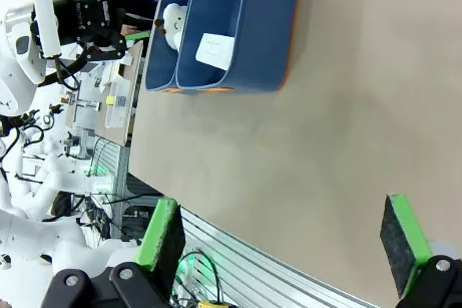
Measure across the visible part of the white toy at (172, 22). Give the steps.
Physical span ≈ 9.3 cm
Edge pixels: (168, 45), (176, 4)
Apparent span = sqrt((176 - 168)^2 + (45 - 4)^2) = 42 px
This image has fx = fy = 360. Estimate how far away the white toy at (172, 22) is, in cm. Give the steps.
Distance from the camera = focal length * physical span / apparent span = 360 * 9.3 / 42 = 79.7 cm
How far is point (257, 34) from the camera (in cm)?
48.3
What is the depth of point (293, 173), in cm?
47.5
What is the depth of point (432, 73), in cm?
33.1
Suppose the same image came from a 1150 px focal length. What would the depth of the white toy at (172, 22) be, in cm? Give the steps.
Distance from the camera = focal length * physical span / apparent span = 1150 * 9.3 / 42 = 254.6 cm
